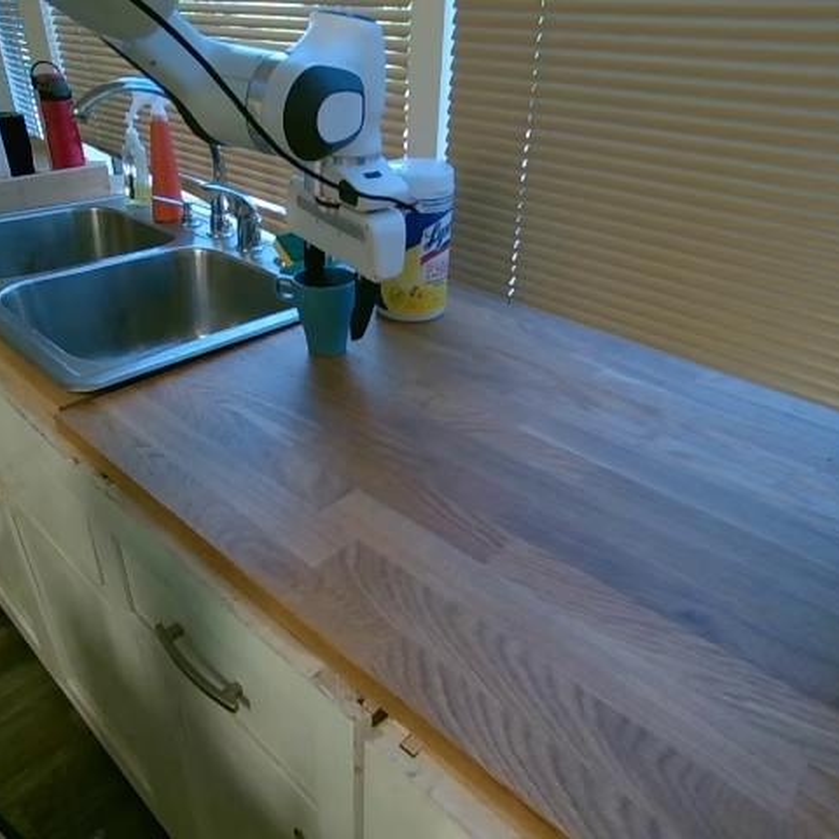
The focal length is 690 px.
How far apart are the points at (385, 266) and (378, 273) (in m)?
0.011
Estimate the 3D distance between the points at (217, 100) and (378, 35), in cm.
17.0
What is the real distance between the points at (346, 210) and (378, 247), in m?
0.055
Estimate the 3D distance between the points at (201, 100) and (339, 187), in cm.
15.8
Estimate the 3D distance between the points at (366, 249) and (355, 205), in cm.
5.1
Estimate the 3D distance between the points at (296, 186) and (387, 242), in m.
0.172
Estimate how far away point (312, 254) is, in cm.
86.3
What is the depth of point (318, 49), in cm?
63.0
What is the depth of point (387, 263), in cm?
74.0
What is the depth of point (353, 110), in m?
0.656
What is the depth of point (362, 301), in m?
0.805
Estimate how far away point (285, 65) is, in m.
0.614
